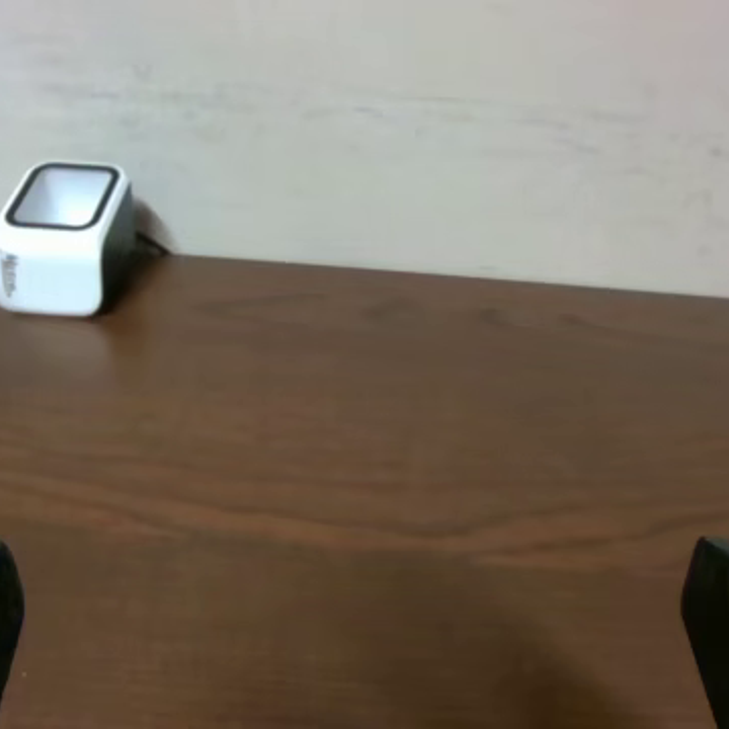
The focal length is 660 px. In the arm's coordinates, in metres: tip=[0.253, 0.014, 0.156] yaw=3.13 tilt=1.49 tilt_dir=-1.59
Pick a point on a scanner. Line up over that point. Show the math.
Scanner: pixel (65, 239)
Spot straight below the gripper: below the picture
Error right in the picture ~ -0.199 m
Error up in the picture ~ 0.385 m
Picture right, in the arm's axes = (cos(yaw), sin(yaw)) = (cos(3.13), sin(3.13)) = (-1.000, 0.012)
Picture up, in the arm's axes = (-sin(yaw), cos(yaw)) = (-0.012, -1.000)
Move = error right * picture right + error up * picture up = -0.199 * (-1.000, 0.012) + 0.385 * (-0.012, -1.000) = (0.194, -0.387) m
New position = tip + move = (0.253, 0.014) + (0.194, -0.387) = (0.447, -0.373) m
Distance to move = sqrt(0.194**2 + (-0.387)**2) = 0.433 m
Lined up to begin with (within 0.02 m)? 0.433 >= 0.02, so no
